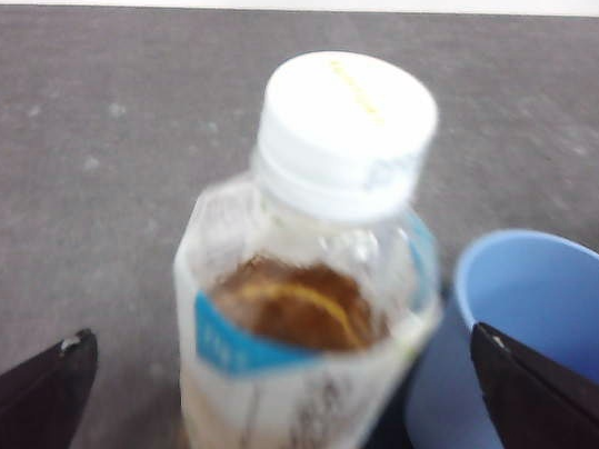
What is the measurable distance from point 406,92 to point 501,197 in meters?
0.315

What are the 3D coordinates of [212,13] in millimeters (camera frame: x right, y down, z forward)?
(-98, -239, 569)

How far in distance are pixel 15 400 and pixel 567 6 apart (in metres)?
0.771

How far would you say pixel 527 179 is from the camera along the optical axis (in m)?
0.430

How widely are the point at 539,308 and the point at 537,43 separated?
1.608 feet

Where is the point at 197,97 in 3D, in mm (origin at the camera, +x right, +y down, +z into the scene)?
(-92, -115, 453)

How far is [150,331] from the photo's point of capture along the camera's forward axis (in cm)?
28.7

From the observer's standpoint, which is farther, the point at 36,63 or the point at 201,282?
the point at 36,63

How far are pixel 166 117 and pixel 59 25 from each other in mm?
191

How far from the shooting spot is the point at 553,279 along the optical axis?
0.226 metres

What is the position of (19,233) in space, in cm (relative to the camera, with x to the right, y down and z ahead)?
(-18.0, 0.6, 32.2)

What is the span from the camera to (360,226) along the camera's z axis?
0.109 metres

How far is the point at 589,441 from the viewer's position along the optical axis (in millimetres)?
82

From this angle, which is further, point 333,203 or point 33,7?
point 33,7

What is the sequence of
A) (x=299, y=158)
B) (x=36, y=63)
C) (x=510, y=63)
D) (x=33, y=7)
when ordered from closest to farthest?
(x=299, y=158) < (x=36, y=63) < (x=33, y=7) < (x=510, y=63)

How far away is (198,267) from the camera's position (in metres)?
0.104

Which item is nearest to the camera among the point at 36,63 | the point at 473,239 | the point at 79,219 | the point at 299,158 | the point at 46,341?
the point at 299,158

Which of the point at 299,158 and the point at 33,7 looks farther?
the point at 33,7

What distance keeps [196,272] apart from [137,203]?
0.268m

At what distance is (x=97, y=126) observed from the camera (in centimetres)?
40.5

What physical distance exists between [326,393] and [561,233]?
1.129 ft

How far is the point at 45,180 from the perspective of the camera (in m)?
0.356

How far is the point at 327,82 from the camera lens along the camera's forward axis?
117mm
